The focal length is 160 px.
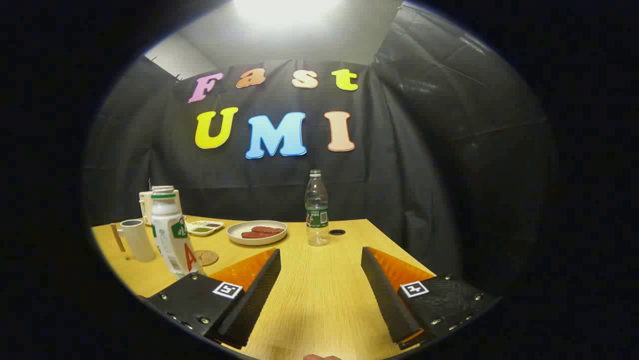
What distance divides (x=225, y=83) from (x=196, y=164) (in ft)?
2.233

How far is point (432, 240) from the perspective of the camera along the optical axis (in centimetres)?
65.7

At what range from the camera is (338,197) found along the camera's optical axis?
843 mm

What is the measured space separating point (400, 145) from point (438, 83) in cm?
54.8

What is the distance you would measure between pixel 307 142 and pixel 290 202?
1.207 feet

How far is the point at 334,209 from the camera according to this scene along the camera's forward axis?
84.0cm

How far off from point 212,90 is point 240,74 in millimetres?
237

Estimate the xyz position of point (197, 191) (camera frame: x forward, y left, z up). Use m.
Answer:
(0.756, 0.724, -0.036)

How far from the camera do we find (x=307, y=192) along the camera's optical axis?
437 mm

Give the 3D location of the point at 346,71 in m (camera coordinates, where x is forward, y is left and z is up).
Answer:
(0.861, -0.173, 0.918)

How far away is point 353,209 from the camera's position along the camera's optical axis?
0.848 m

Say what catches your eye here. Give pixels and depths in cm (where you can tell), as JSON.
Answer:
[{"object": "white cup", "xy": [137, 240]}, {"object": "white bottle", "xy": [169, 235]}, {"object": "round cork coaster", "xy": [206, 257], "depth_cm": 26.5}, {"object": "clear plastic bottle", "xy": [316, 210]}, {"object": "small white tray", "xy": [204, 227], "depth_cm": 45.6}, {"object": "white appliance", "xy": [147, 202]}]

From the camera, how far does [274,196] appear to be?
0.809m

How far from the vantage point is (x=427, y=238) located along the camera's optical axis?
677 millimetres

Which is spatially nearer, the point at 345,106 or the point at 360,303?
the point at 360,303

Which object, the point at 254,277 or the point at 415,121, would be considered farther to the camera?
the point at 415,121

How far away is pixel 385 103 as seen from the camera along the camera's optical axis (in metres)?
0.832

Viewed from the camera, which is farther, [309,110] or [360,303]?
[309,110]
